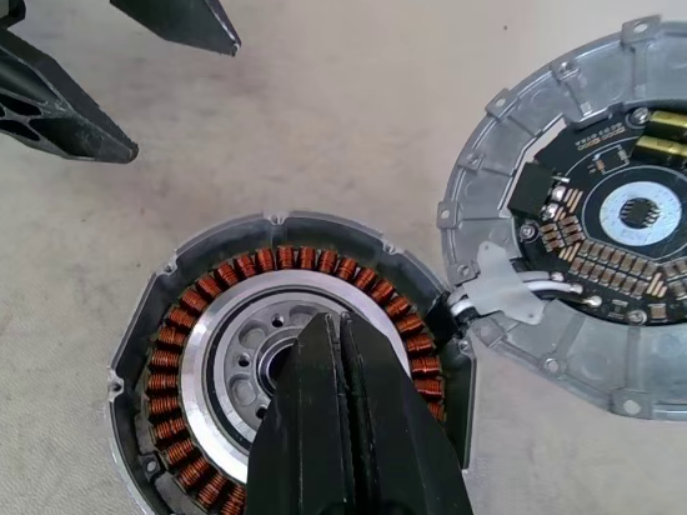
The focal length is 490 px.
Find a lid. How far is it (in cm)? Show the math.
Pixel: (566, 189)
Endpoints: (562, 56), (562, 385)
Size in the image = 385 - 56 = 329 px
Actual size ≈ 7.4 cm
Depth = focal length * actual size / size in the image = 490 * 7.4 / 329 = 11.0 cm
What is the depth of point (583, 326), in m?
0.106
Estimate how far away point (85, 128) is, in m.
0.119
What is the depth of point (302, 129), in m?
0.199
